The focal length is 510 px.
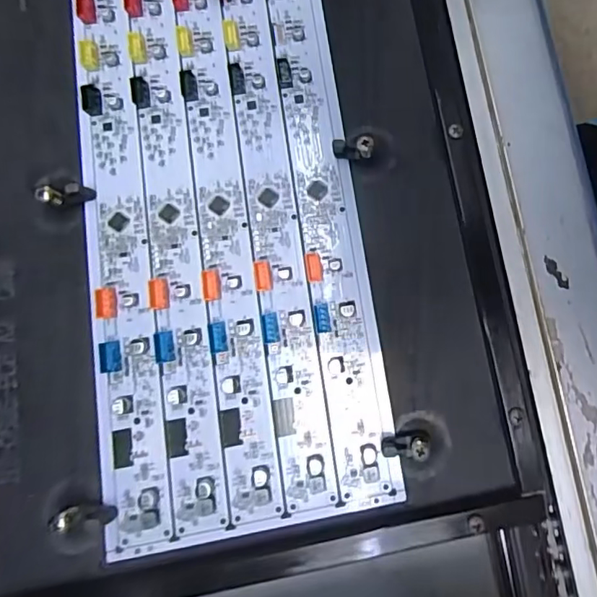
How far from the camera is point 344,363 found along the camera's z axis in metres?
0.229

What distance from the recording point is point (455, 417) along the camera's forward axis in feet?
0.724

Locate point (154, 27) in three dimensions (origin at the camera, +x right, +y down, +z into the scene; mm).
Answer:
(-70, -133, 247)

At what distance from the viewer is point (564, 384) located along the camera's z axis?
20.5 centimetres

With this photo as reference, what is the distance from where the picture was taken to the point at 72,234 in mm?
248

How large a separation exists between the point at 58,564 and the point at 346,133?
212 millimetres

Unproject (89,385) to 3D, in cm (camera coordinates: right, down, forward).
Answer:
(-8.4, 3.4, 24.2)

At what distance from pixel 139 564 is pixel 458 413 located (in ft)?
0.459

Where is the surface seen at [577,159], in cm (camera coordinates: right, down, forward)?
(12.9, -6.3, 21.1)

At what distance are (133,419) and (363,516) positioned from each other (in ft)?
0.339

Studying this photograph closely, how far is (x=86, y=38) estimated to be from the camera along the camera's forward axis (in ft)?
0.818

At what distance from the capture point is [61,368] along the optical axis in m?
0.244

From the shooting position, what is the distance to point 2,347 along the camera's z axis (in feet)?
0.813

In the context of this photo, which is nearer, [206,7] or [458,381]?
[458,381]

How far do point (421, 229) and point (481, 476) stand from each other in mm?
107

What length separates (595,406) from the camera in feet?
0.671

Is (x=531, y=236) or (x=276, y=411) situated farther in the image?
(x=276, y=411)

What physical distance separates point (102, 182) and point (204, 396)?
0.352 feet

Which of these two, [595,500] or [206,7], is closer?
[595,500]

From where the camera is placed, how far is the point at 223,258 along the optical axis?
23.7cm

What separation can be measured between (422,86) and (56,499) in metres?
0.237
